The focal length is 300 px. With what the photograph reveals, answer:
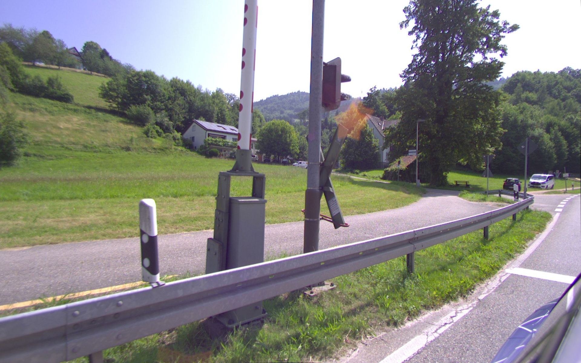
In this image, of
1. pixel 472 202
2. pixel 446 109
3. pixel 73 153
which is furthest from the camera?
pixel 73 153

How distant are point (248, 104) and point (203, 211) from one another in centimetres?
605

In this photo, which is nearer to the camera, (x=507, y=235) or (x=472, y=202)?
(x=507, y=235)

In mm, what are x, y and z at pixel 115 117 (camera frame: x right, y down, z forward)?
(-42578, -14507, 74581)

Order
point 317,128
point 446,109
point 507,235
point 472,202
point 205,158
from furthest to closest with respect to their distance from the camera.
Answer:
point 205,158, point 446,109, point 472,202, point 507,235, point 317,128

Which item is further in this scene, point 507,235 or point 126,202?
point 126,202

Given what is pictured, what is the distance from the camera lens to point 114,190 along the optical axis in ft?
35.0

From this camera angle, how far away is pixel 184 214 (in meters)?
8.01

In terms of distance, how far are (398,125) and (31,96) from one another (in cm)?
8011

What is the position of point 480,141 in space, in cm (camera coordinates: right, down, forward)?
(2434, -438, 3764)

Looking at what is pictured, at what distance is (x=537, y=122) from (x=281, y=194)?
80.1 meters

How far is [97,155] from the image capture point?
4839 centimetres

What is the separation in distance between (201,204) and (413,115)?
103ft

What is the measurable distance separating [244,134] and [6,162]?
4746 centimetres

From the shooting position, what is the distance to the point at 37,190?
31.1 ft

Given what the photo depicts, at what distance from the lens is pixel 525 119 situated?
68.8 metres

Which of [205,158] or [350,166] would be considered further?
[350,166]

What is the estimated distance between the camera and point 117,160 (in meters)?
48.6

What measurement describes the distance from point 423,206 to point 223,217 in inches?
386

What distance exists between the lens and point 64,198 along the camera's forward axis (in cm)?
927

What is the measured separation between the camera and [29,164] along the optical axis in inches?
1518

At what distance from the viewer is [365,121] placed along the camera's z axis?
70906 millimetres

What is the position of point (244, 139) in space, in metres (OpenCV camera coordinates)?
(-0.42, -0.37, 3.01)
